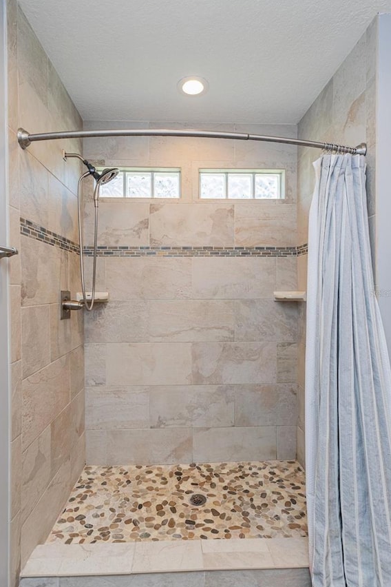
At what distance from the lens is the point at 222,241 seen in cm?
235

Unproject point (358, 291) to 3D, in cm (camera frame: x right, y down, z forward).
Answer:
(69, -1, 142)

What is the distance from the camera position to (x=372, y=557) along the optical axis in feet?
4.49

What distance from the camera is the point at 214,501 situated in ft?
6.41

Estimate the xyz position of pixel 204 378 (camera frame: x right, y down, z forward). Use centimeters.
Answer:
(6, 60, 237)

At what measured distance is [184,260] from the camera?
2334 millimetres

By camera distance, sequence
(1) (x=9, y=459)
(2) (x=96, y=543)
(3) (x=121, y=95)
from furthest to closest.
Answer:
(3) (x=121, y=95) > (2) (x=96, y=543) > (1) (x=9, y=459)

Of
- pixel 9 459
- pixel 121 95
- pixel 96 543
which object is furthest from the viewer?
pixel 121 95

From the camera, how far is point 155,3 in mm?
1363

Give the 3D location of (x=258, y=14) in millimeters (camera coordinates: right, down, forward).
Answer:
(269, -1194, 1429)

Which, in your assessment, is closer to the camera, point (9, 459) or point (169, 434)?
point (9, 459)

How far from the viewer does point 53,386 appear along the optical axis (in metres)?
1.73

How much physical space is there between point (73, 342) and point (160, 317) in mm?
597

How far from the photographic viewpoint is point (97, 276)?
2.30 m

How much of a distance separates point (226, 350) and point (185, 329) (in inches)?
13.0

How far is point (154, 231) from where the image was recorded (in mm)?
2319

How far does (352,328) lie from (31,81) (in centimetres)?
180

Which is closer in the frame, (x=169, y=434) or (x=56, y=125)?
(x=56, y=125)

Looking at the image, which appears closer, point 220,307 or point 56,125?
point 56,125

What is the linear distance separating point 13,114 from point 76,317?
1.19 meters

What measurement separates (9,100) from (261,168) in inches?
63.5

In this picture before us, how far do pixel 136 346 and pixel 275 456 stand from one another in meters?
1.28

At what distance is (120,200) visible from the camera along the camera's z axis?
7.56 ft
